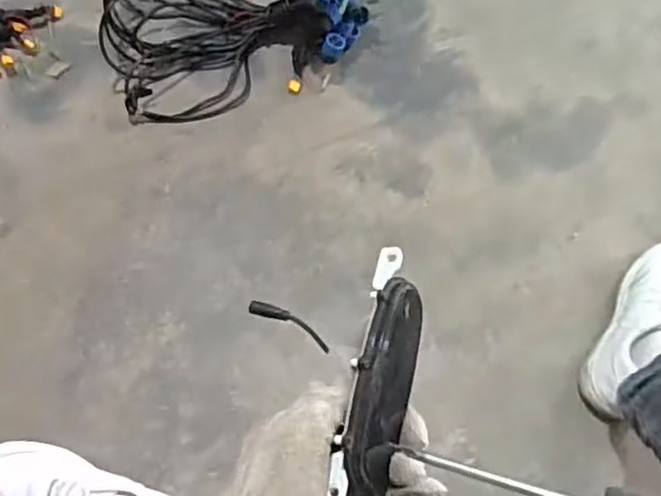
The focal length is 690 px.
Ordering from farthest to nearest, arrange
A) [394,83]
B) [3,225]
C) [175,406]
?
[394,83] → [3,225] → [175,406]

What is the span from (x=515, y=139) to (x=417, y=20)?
9.87 inches

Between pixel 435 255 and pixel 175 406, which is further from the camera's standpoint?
pixel 435 255

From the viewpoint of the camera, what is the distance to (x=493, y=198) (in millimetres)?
1007

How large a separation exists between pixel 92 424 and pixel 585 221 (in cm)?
72.3

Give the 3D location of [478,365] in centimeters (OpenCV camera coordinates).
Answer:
(19.0, 15.1, 89.9)

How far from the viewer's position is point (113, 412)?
0.846m

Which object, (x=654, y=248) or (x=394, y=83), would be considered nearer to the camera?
(x=654, y=248)

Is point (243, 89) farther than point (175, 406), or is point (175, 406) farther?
point (243, 89)

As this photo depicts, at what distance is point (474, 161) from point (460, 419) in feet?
1.244

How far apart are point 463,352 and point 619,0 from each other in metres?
0.692

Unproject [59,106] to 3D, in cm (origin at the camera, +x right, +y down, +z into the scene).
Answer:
(-41.5, -21.6, 102.4)

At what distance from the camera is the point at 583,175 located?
1.032 meters

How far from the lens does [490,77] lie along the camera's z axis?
107.9cm

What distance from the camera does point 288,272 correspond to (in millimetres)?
934

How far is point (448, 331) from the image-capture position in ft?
2.995

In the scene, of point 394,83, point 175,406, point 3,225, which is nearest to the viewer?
point 175,406

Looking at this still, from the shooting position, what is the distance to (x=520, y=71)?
108.1 cm

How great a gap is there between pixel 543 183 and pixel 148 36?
643mm

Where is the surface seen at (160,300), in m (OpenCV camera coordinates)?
(-0.229, 0.070, 0.909)

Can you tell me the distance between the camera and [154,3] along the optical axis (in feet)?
3.542

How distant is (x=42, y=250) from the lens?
93.0cm

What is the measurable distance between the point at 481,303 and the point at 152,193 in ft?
1.576
